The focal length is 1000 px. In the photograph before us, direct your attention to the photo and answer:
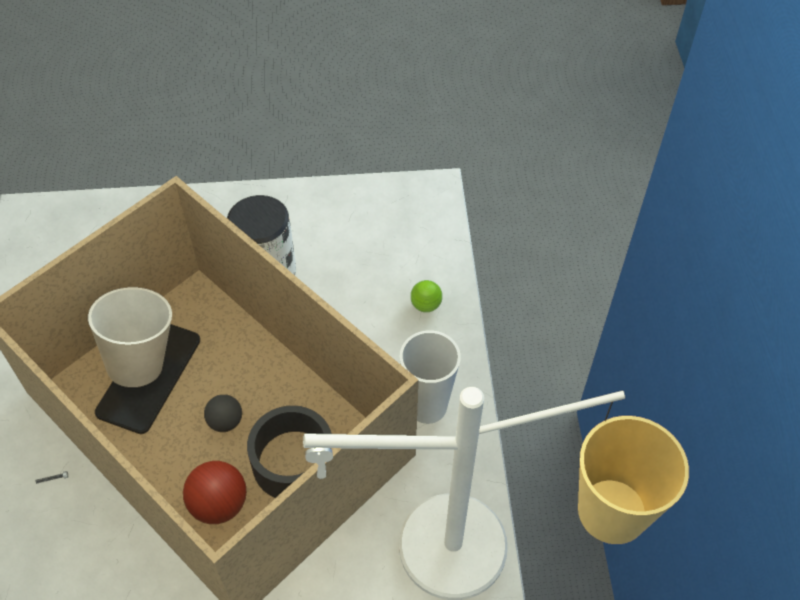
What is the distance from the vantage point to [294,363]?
119.0cm

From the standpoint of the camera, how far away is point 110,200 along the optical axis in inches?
52.60

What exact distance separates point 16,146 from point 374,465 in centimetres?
174.3

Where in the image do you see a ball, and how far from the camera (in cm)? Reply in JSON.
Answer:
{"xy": [223, 413], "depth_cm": 110.8}

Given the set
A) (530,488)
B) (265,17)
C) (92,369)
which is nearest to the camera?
(92,369)

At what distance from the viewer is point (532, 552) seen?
6.091 feet

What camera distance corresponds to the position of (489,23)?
2.688 m

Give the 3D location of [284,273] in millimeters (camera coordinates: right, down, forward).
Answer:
(-122, -28, 1059)

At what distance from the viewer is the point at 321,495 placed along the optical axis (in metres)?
0.979

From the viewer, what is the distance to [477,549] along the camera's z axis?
3.445 feet

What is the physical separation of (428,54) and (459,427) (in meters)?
1.943

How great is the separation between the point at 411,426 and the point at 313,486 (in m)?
0.149

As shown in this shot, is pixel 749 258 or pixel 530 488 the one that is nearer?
pixel 749 258

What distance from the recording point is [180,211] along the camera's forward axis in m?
1.169

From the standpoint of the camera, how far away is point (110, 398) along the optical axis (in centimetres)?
115.3

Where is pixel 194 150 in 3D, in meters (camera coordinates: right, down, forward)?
(-0.497, -0.362, 2.424)

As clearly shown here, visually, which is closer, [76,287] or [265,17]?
[76,287]

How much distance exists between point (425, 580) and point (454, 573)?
0.102 feet
